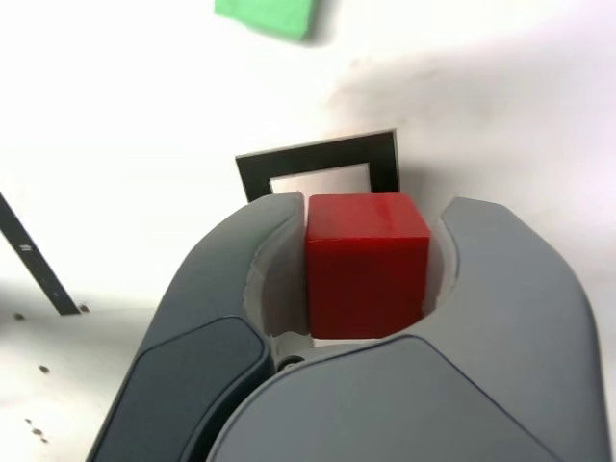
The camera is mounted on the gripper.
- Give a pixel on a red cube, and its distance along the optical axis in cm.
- <367, 263>, 11.3 cm
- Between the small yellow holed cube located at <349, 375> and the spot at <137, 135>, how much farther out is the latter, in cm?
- Small yellow holed cube not found.
